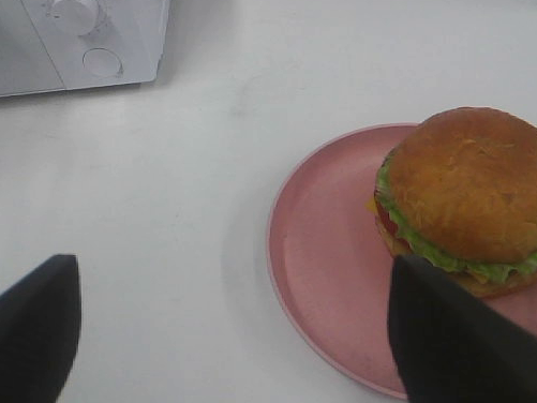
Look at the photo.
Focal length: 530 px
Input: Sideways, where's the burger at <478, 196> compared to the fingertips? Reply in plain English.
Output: The lateral shift required before the jaws line up with the burger at <478, 196> is 5 inches to the right.
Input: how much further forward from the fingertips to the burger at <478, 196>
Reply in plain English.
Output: The fingertips would come level with the burger at <478, 196> after a forward move of 7 inches.
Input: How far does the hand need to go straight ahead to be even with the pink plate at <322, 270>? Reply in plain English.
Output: Only counting the approach direction, the pink plate at <322, 270> is forward of the fingertip plane by 9 inches.
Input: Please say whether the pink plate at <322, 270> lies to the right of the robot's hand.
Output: yes
